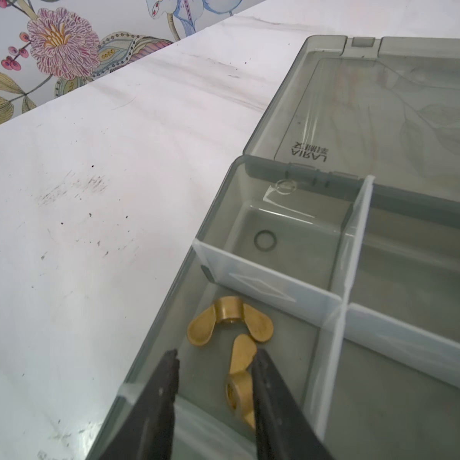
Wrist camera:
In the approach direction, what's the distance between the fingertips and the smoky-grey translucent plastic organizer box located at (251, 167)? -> 9.6 centimeters
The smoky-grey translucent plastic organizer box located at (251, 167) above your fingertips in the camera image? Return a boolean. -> true
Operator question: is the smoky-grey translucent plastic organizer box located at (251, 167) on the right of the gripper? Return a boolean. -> true
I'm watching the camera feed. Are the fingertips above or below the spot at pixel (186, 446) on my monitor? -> above
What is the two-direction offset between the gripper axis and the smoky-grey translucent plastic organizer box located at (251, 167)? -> right: 2.7 centimeters, up: 4.1 centimeters
